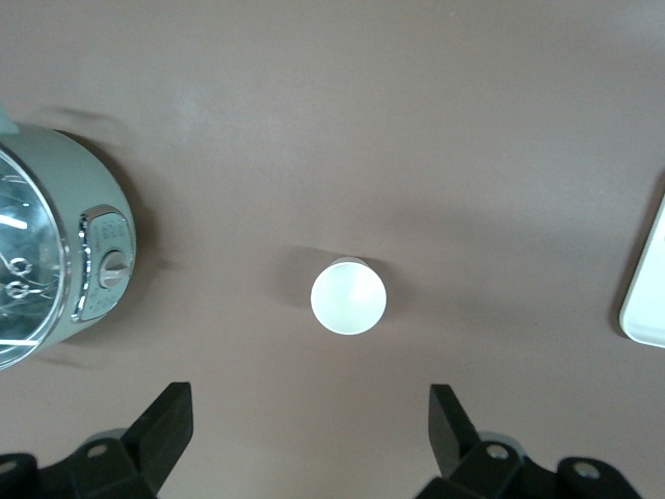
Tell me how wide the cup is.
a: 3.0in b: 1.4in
a
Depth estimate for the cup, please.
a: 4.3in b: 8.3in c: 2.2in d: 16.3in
d
